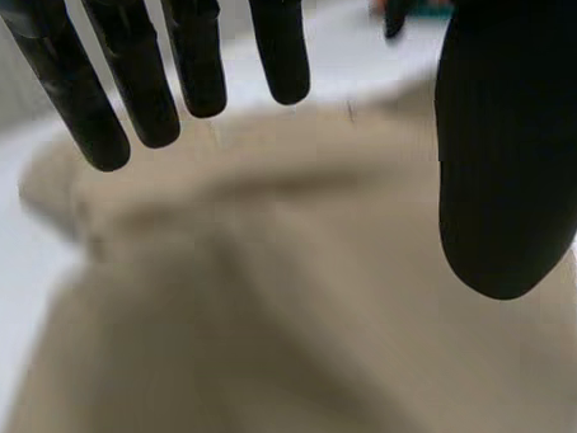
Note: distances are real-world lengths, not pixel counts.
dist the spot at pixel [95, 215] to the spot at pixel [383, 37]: 452 millimetres
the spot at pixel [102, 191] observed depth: 427 millimetres
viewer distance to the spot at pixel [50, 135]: 631 millimetres
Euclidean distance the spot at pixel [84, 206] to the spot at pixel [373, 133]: 248 millimetres
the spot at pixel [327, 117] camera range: 467 millimetres
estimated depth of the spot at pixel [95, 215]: 395 millimetres
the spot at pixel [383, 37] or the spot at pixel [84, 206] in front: The spot at pixel [84, 206]
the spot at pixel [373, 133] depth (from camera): 420 millimetres
